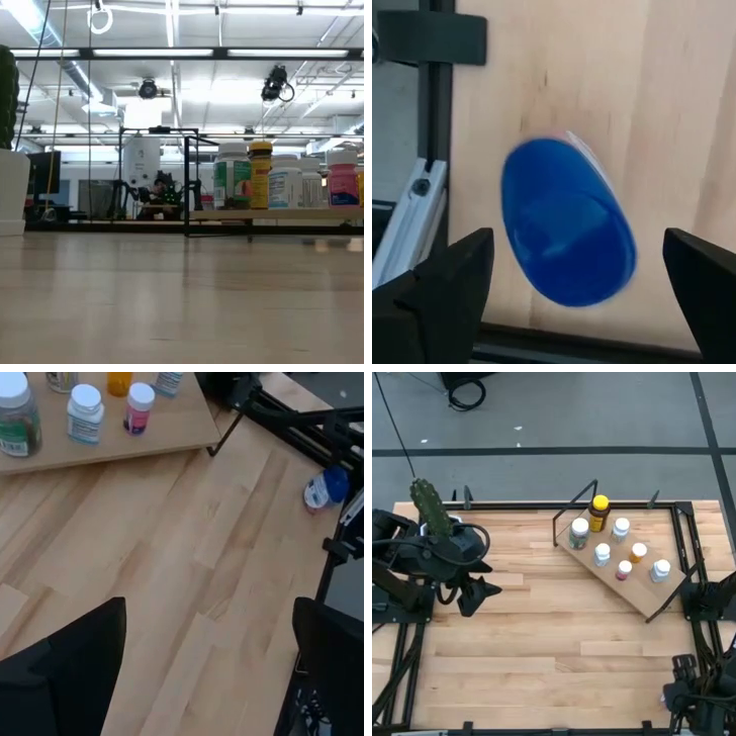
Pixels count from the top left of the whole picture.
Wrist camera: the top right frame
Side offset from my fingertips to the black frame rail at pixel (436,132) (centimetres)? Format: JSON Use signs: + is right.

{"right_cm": -7.9}

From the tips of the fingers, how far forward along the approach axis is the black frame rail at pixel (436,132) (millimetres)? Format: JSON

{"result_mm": 97}

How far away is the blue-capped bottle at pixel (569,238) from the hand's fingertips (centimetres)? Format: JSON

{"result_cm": 0.5}

